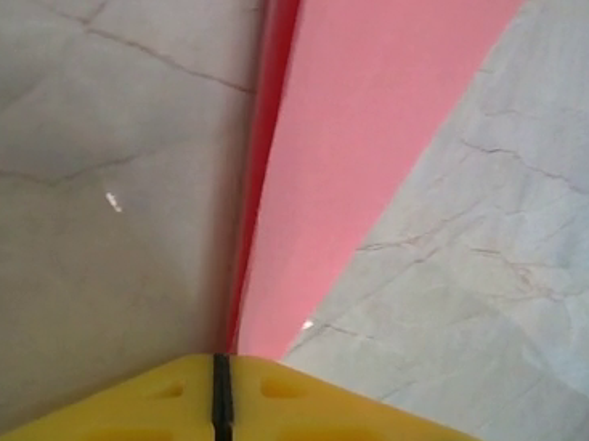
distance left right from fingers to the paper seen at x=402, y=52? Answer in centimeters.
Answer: Right: 3.0 cm
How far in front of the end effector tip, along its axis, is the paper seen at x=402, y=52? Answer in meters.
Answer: 0.032 m
